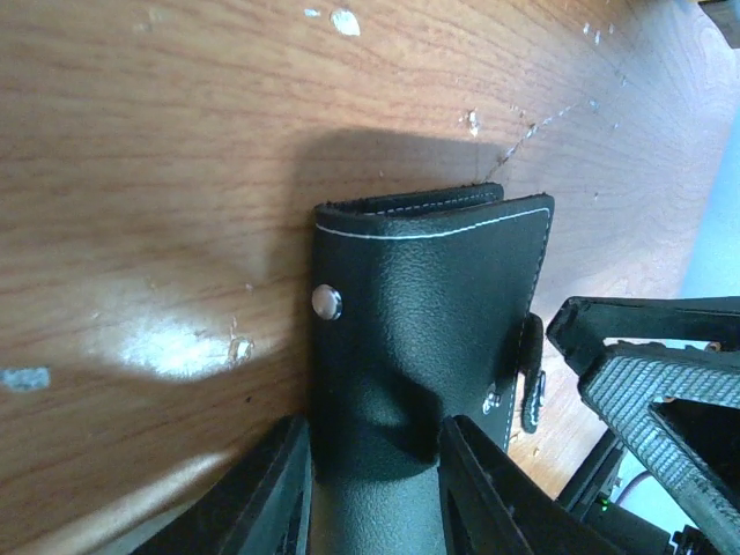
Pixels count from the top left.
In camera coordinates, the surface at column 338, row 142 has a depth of 3.3 inches.
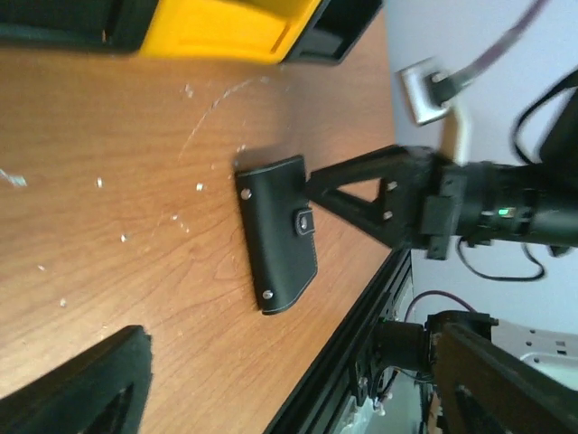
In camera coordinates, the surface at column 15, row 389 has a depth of 5.0 inches.
